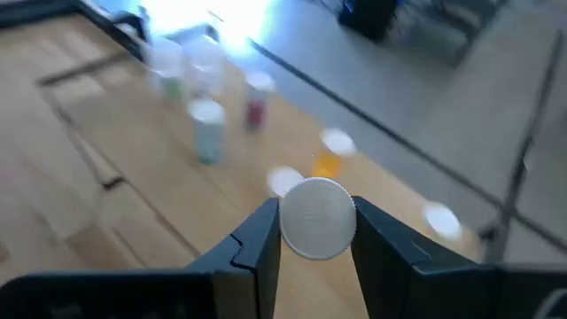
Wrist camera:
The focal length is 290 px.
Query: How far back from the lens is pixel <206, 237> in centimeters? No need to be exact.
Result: 24 centimetres, roughly.
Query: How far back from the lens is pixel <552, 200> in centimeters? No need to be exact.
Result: 179 centimetres, roughly.
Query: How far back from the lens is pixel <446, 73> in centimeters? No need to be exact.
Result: 251 centimetres, roughly.
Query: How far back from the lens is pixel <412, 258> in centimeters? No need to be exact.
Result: 6 centimetres, roughly.
